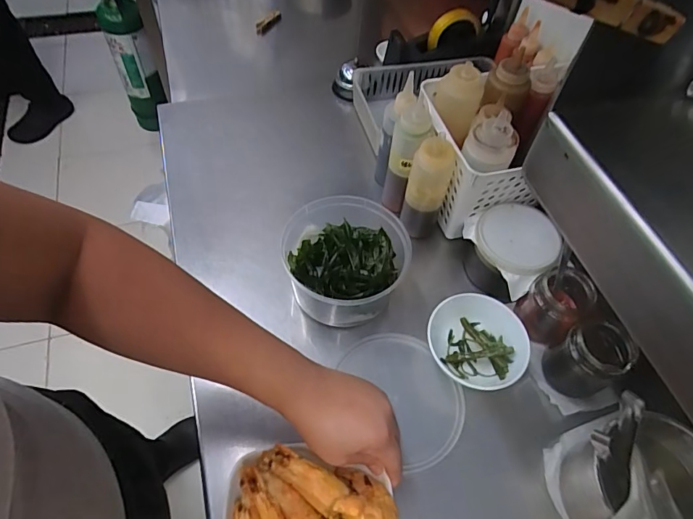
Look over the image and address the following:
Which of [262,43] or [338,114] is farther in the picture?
[262,43]

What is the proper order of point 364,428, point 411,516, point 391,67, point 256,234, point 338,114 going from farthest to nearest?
point 338,114
point 391,67
point 256,234
point 411,516
point 364,428

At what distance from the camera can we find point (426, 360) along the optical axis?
1.746 ft

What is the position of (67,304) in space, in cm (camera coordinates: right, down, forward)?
(-18.4, 2.9, 29.4)

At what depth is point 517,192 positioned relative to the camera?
0.552 m

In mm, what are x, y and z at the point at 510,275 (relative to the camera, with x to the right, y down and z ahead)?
(189, 18, 513)

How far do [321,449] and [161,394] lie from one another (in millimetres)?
1074

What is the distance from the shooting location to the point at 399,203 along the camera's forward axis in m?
0.618

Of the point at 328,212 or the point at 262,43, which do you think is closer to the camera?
the point at 328,212

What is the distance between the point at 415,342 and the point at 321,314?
11.8 cm

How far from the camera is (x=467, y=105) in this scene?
0.567 m

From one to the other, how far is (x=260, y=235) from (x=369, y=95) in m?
0.339

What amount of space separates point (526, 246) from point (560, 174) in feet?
1.235

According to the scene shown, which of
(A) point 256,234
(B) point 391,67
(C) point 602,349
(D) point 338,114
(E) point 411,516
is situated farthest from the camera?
(D) point 338,114

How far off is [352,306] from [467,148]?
226 millimetres

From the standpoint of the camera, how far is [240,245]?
604 mm

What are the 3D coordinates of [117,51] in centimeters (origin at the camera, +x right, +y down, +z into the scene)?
(-73.3, -66.3, 142.4)

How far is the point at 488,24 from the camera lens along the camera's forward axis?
73.2 cm

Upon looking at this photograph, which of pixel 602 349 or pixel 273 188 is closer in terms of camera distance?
pixel 602 349

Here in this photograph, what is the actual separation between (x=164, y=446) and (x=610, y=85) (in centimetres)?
135.7

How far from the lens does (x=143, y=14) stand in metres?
1.328

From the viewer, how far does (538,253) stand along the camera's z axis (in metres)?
0.525

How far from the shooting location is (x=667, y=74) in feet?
0.610
